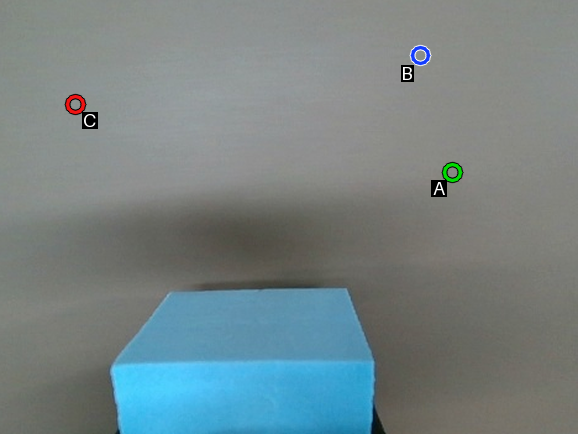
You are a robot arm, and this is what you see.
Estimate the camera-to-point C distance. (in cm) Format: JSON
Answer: {"result_cm": 17.4}
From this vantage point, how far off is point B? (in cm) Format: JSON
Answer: {"result_cm": 18.6}
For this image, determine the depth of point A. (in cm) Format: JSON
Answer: {"result_cm": 19.2}
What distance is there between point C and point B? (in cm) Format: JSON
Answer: {"result_cm": 13.1}
